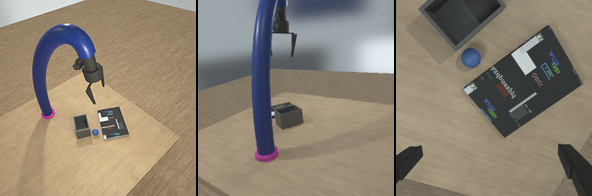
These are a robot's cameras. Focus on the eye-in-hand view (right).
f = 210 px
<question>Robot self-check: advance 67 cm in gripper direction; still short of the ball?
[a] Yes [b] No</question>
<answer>[b] No</answer>
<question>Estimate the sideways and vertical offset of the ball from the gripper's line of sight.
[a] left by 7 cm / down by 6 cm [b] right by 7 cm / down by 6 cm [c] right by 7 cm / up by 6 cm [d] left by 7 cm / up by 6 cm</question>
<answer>[d] left by 7 cm / up by 6 cm</answer>
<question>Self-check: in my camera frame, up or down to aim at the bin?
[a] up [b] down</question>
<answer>[a] up</answer>
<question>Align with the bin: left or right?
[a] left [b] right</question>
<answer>[a] left</answer>
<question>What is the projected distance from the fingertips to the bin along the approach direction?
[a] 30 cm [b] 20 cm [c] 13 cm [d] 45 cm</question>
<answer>[a] 30 cm</answer>
